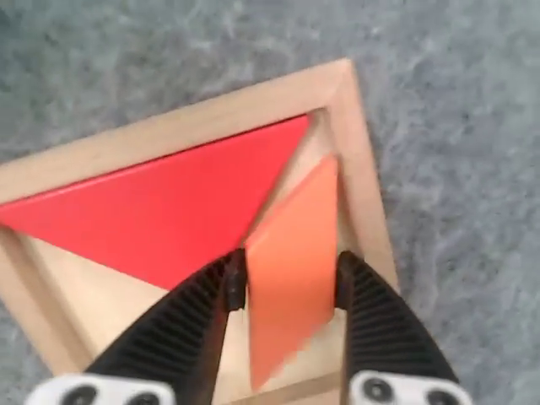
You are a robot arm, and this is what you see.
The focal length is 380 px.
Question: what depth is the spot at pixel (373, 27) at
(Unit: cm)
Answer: 10.7

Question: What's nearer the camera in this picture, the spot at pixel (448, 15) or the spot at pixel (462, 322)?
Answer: spot at pixel (448, 15)

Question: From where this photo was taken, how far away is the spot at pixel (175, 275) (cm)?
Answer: 12.6

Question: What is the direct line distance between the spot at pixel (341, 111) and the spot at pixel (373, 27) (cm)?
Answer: 2.4

